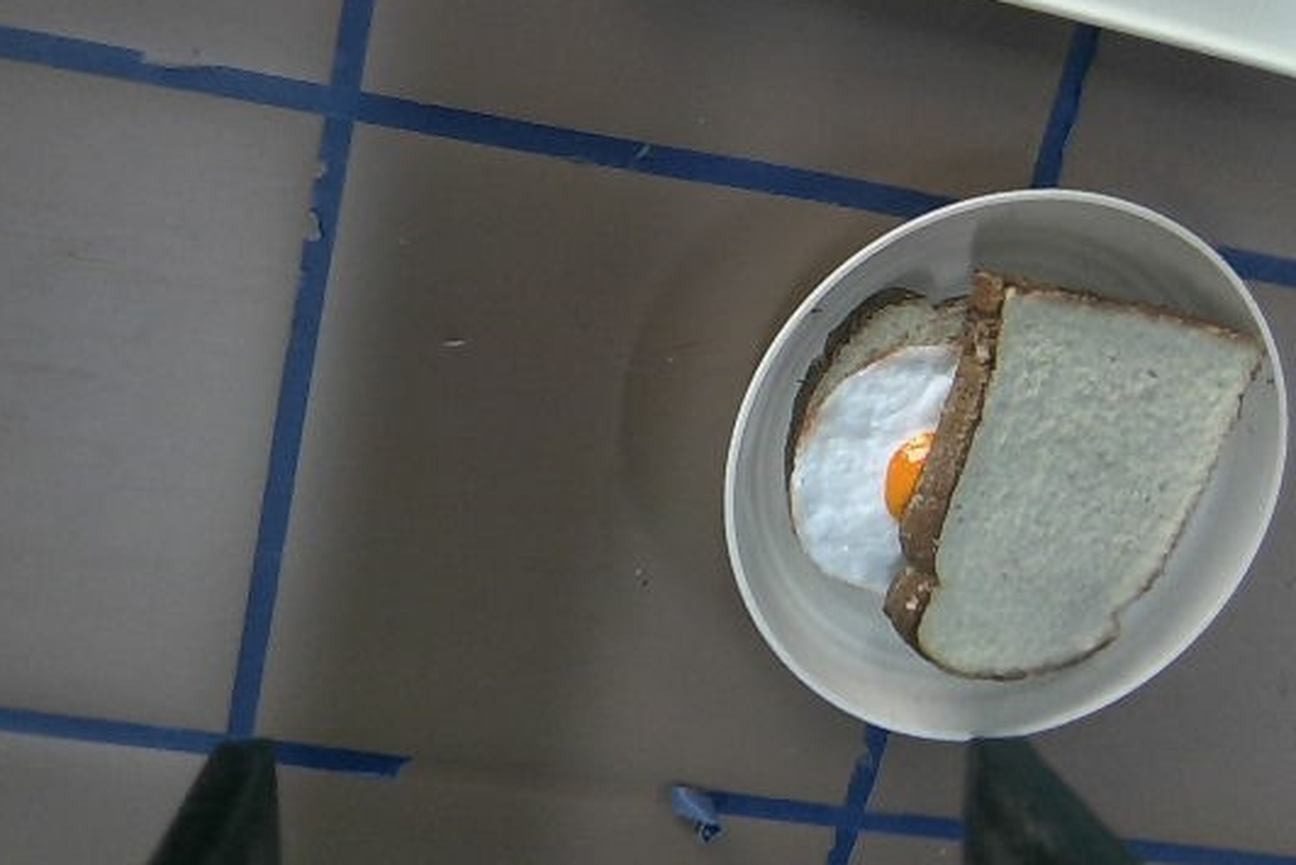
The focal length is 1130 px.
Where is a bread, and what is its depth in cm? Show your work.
Pixel: (1087, 420)
Endpoints: (1006, 678), (1122, 303)
Span in the image = √((1122 - 1006)² + (678 - 303)²) = 393 px
True span ≈ 13.7 cm
Distance = focal length × true span / span in the image = 1130 × 13.7 / 393 = 39.4 cm
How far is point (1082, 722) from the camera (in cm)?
44.9
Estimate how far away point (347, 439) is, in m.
0.395
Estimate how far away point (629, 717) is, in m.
0.431
